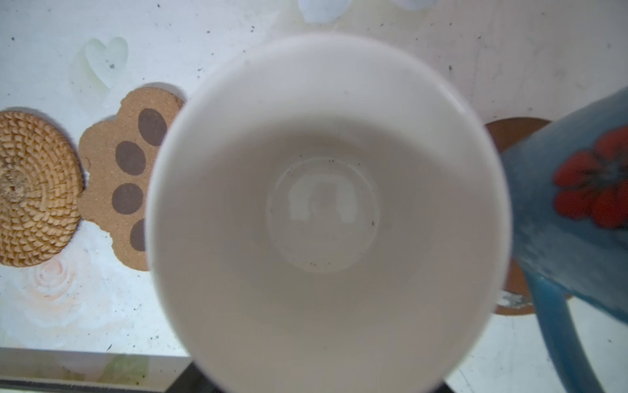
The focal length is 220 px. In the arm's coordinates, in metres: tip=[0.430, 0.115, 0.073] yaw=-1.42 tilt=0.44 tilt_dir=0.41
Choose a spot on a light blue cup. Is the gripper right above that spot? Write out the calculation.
Light blue cup: pixel (566, 168)
Going straight down, the gripper lands at: (315, 281)
Offset right in the image ≈ 0.084 m
Offset up in the image ≈ 0.064 m
Image right, in the arm's axes = (cos(yaw), sin(yaw)) = (cos(-1.42), sin(-1.42)) = (0.150, -0.989)
Image up, in the arm's axes = (-sin(yaw), cos(yaw)) = (0.989, 0.150)
Move = offset right × image right + offset up × image up = 0.084 × (0.150, -0.989) + 0.064 × (0.989, 0.150) = (0.076, -0.073) m
Goal = tip + move = (0.430, 0.115) + (0.076, -0.073) = (0.506, 0.042) m
Distance to move = √(0.076² + (-0.073)²) = 0.105 m
Lined up (within 0.02 m)? 0.105 ≥ 0.02, so no
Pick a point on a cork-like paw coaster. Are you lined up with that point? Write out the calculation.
Cork-like paw coaster: pixel (118, 145)
Going straight down, the gripper lands at: (315, 281)
Offset right in the image ≈ -0.137 m
Offset up in the image ≈ 0.089 m
Image right, in the arm's axes = (cos(yaw), sin(yaw)) = (cos(-1.42), sin(-1.42)) = (0.150, -0.989)
Image up, in the arm's axes = (-sin(yaw), cos(yaw)) = (0.989, 0.150)
Move = offset right × image right + offset up × image up = -0.137 × (0.150, -0.989) + 0.089 × (0.989, 0.150) = (0.067, 0.149) m
Goal = tip + move = (0.430, 0.115) + (0.067, 0.149) = (0.497, 0.264) m
Distance to move = √(0.067² + 0.149²) = 0.163 m
Lined up (within 0.02 m)? 0.163 ≥ 0.02, so no
